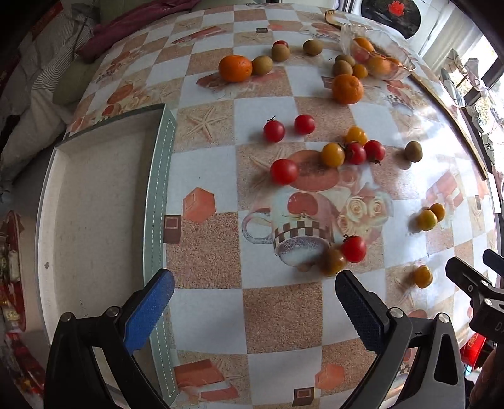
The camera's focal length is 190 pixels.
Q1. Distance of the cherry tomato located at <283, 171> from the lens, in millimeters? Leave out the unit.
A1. 146

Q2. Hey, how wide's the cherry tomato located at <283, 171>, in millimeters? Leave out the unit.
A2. 24

